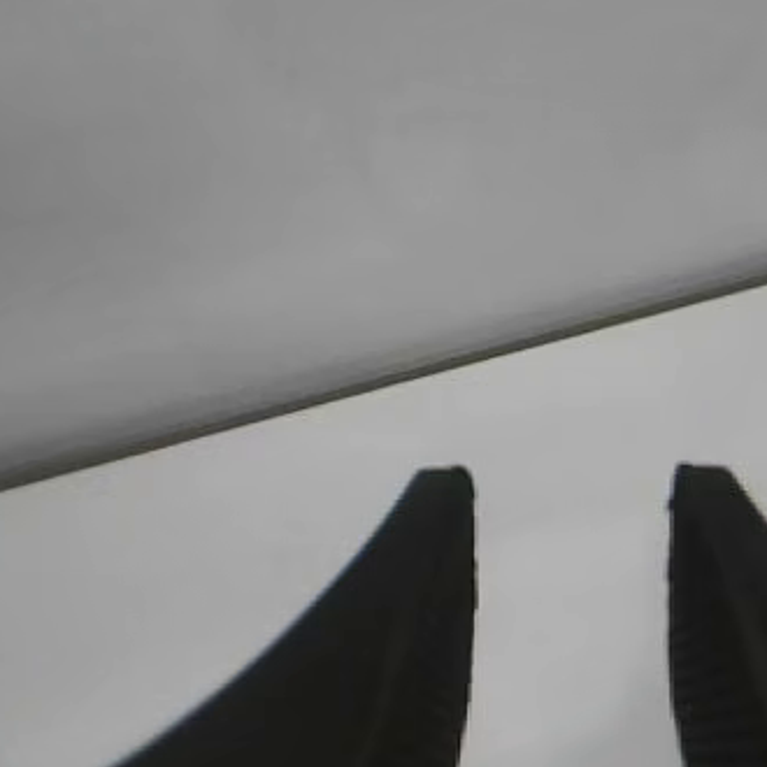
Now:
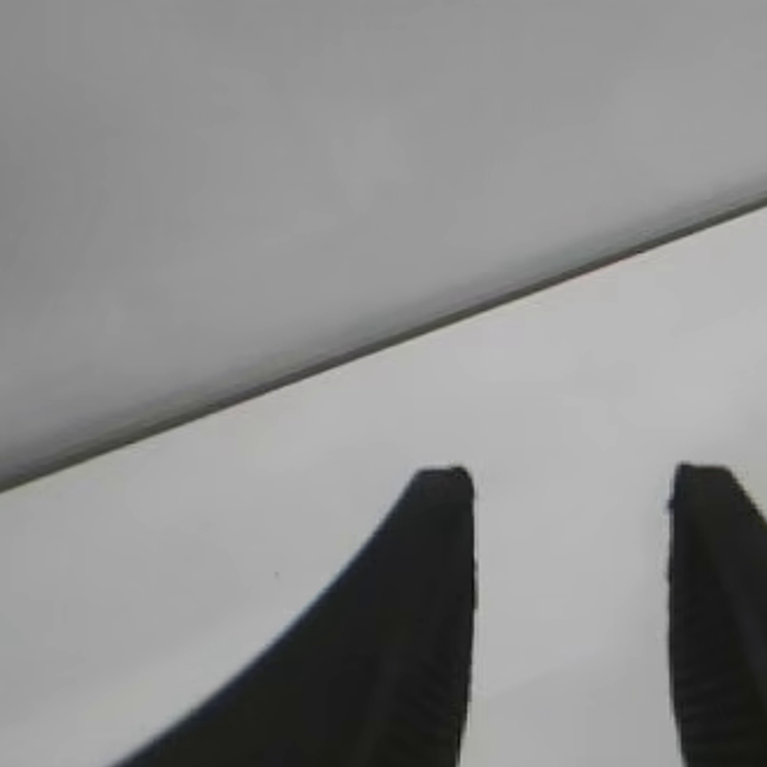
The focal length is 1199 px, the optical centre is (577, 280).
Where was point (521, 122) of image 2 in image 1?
[668, 137]
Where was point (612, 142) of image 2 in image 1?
[754, 169]
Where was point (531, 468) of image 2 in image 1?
[642, 503]
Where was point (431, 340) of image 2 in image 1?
[545, 357]
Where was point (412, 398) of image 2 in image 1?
[522, 416]
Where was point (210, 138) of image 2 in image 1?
[354, 121]
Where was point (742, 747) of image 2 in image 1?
on the gripper
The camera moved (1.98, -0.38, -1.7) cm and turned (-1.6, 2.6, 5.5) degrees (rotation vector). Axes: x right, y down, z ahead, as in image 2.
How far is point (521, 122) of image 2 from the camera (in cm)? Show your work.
Same point in image 1: (668, 137)
Lens distortion: small
Without the rotation = (668, 137) rotated by (1.6, -2.6, -5.5) degrees = (598, 98)
Disparity in x = 598 - 521 = 77 px
Pixels from centre = 598 - 577 = 21 px
Depth = (focal length × move right - pixels from centre × move ahead) / disparity = (1199 × 1.98 - 21 × (-1.7)) / 77 = (2374.02 - (-35.7)) / 77 = 2409.72 / 77 = 31.3 cm
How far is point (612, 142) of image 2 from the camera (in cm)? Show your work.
Same point in image 1: (754, 169)
Lens distortion: small
Without the rotation = (754, 169) rotated by (1.6, -2.6, -5.5) degrees = (686, 122)
Disparity in x = 686 - 612 = 74 px
Pixels from centre = 686 - 577 = 109 px
Depth = (focal length × move right - pixels from centre × move ahead) / disparity = (1199 × 1.98 - 109 × (-1.7)) / 74 = (2374.02 - (-185.3)) / 74 = 2559.32 / 74 = 34.6 cm
